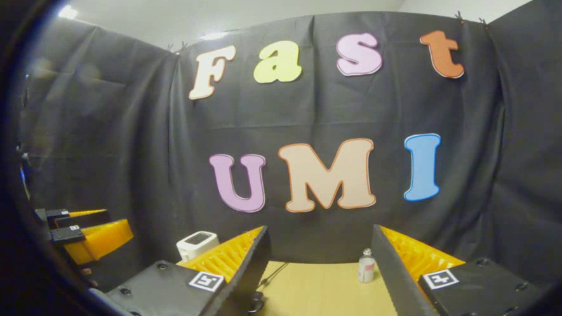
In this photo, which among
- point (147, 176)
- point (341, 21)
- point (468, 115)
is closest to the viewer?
point (468, 115)

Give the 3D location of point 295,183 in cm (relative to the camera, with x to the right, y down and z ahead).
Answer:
(5.6, 11.7, 80.6)

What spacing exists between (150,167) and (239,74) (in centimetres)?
69.0

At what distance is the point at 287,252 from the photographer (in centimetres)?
86.3

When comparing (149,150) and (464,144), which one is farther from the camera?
(149,150)

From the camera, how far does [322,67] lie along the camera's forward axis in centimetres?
73.6

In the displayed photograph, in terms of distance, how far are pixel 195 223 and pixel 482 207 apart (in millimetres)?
1435

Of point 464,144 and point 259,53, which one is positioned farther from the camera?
point 259,53

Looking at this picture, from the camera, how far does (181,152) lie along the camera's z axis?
96.2cm

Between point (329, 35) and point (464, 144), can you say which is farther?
point (329, 35)

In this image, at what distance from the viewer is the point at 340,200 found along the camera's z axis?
0.76 metres

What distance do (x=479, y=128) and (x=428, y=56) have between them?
42.1 centimetres

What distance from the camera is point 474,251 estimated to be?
564 mm

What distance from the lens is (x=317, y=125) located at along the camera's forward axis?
0.76 m

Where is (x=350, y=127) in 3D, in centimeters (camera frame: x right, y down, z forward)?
(25.8, -13.0, 72.3)

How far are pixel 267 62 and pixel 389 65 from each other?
0.53 m

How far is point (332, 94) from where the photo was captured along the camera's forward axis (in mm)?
733

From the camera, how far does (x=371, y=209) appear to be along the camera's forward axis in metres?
0.73

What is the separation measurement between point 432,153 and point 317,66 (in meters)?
0.62

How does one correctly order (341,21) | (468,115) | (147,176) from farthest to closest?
(147,176), (341,21), (468,115)

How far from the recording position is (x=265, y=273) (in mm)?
794

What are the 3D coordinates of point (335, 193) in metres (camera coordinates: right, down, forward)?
(0.208, 0.159, 0.764)

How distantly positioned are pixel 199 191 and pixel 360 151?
771mm
